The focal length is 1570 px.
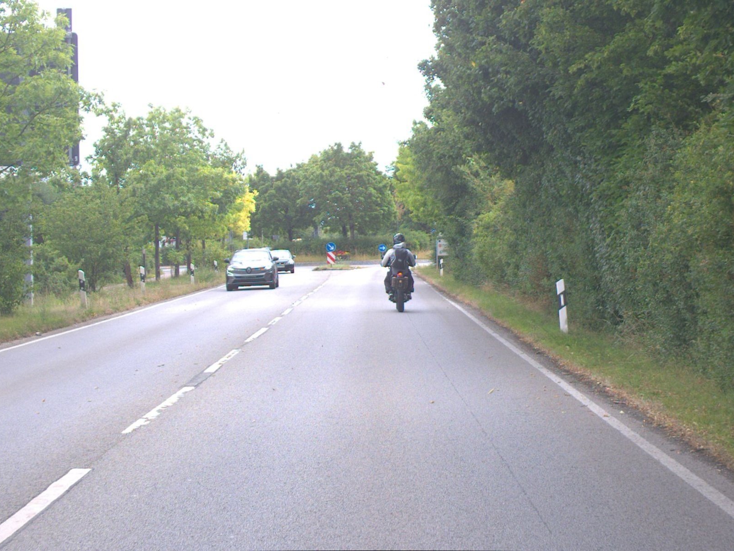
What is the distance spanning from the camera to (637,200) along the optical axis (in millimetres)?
21133

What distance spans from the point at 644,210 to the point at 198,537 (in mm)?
12313

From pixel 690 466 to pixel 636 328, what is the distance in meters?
13.4

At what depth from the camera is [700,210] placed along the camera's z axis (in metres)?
14.9

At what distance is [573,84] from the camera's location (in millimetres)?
22461

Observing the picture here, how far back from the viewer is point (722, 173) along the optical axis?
15.9m

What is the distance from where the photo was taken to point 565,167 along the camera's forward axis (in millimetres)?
27598

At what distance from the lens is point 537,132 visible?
3138 cm

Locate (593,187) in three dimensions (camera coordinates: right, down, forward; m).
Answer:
(3.50, -1.36, 24.24)

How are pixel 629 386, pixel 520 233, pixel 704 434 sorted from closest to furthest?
pixel 704 434 < pixel 629 386 < pixel 520 233

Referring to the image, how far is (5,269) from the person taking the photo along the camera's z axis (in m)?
34.3

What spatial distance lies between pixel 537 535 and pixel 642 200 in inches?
486

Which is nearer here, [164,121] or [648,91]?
[648,91]

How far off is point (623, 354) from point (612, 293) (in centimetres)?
555

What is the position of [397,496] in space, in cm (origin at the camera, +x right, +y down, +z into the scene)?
(18, 130, 934)

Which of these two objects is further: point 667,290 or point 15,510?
point 667,290

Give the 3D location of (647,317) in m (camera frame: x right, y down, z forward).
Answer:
(3.93, 0.59, 22.04)

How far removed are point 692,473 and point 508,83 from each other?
615 inches

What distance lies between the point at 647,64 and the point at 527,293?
678 inches

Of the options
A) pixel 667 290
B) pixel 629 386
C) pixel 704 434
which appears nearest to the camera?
pixel 704 434

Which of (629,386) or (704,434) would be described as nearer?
(704,434)

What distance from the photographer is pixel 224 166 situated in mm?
65769

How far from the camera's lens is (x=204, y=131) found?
67187 millimetres
